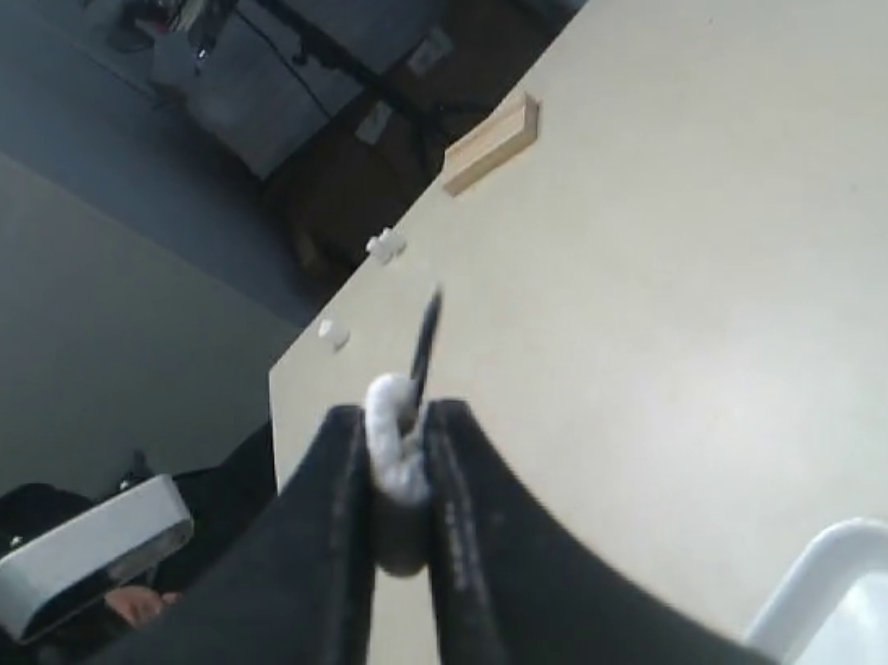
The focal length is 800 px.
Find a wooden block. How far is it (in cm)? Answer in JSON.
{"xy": [510, 128], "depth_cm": 72.7}
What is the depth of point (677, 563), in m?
0.386
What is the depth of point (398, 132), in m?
1.705
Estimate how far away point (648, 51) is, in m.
0.659
